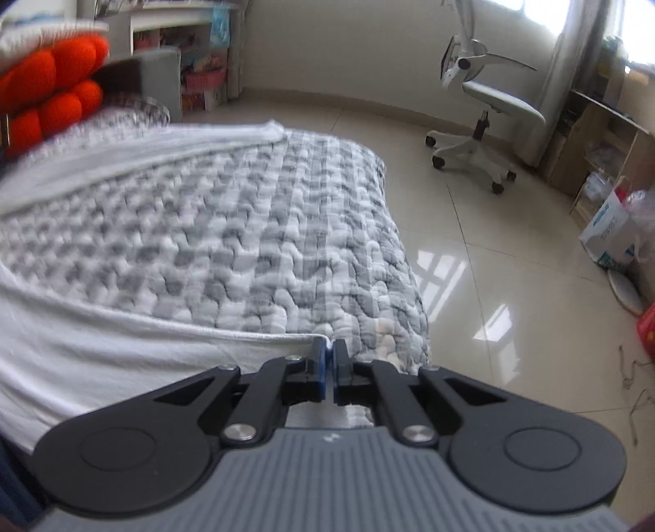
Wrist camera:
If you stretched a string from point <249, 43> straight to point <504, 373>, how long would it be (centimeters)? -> 227.9 centimeters.
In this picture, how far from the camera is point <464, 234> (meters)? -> 0.989 meters.
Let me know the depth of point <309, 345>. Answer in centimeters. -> 17.5 centimeters.
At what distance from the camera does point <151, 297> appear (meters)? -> 0.183 meters.
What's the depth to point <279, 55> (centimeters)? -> 167.0 centimeters.
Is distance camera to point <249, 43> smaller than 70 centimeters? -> Nope.
